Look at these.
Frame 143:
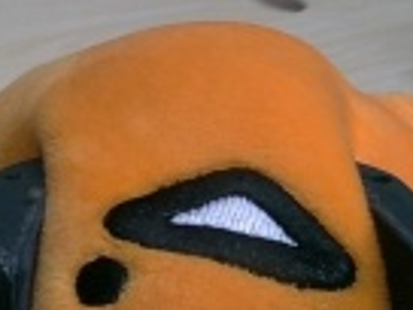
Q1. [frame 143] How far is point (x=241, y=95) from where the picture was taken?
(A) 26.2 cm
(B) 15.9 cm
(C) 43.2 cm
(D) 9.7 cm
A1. D

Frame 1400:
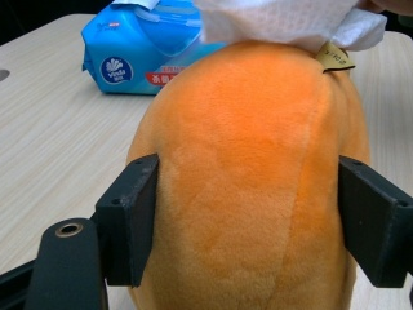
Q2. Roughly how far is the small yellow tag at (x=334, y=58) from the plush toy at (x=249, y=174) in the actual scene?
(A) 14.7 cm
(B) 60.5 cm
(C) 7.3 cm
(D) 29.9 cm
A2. C

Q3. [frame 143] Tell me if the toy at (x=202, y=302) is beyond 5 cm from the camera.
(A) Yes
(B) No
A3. A

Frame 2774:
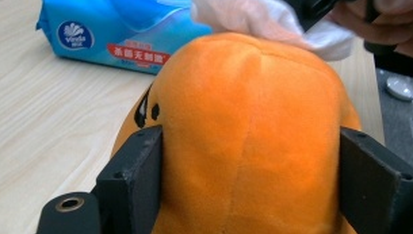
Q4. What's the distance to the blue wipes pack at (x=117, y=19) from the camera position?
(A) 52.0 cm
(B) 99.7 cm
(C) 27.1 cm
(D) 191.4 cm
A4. C

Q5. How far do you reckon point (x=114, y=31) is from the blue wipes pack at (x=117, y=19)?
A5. 1.2 cm

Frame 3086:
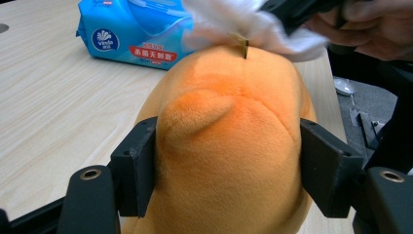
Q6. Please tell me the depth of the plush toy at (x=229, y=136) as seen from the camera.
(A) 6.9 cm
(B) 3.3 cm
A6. A

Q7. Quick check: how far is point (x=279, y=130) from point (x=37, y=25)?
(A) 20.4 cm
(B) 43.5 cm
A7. B

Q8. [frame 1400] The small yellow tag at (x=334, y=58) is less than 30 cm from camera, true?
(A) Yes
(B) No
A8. A

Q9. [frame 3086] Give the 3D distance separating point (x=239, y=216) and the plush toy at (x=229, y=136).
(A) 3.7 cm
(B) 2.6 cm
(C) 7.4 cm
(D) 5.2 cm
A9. B

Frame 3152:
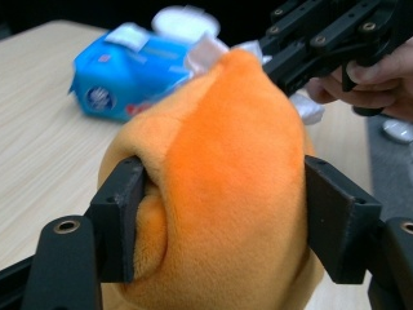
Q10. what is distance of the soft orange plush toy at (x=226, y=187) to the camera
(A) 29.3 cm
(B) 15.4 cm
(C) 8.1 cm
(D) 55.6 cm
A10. C

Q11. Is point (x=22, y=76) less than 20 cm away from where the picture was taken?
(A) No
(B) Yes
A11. A

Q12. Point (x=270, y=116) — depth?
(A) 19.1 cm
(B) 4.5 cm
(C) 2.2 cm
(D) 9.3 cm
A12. D

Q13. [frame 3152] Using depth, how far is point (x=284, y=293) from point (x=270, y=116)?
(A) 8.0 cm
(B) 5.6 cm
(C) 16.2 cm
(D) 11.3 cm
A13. B

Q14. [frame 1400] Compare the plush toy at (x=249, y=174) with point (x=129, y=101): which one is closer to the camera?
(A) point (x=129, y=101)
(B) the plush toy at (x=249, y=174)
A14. B

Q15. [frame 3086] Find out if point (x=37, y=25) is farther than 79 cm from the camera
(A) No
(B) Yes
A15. A

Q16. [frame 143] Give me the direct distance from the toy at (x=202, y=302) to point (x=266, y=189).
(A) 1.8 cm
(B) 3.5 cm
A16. A

